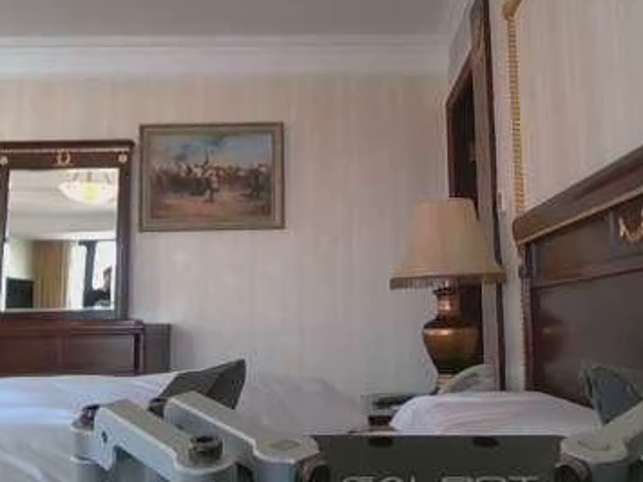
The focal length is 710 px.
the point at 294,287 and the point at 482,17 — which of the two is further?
the point at 294,287

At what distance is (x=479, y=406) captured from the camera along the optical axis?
5.266 ft

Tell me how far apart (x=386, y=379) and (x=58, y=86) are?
8.003ft

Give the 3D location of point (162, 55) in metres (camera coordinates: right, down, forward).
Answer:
(-0.895, -1.054, 4.047)

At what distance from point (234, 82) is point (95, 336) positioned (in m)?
1.569

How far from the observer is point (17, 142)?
12.840ft

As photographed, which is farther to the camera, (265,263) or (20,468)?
(265,263)

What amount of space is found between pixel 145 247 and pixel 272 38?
1.363 metres

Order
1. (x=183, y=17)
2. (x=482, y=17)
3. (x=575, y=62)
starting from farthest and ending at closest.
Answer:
(x=183, y=17), (x=482, y=17), (x=575, y=62)

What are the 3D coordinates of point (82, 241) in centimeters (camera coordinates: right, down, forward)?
(-127.6, 0.0, 392.3)

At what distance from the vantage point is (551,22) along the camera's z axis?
197.5 cm

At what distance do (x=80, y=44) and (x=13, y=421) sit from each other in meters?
3.378

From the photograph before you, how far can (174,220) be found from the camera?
3.945 metres

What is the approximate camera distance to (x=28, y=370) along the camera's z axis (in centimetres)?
344.7

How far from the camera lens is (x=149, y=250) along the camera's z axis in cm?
394.1

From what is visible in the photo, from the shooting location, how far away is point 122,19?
12.361 feet

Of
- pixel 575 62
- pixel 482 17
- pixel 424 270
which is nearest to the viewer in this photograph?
pixel 575 62

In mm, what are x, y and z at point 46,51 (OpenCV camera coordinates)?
(-1538, -1068, 4060)

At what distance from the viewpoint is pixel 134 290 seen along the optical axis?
3.921 meters

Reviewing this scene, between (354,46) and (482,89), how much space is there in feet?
4.409

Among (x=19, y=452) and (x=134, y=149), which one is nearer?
(x=19, y=452)

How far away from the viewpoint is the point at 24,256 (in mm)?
3924

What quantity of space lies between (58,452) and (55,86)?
11.168ft
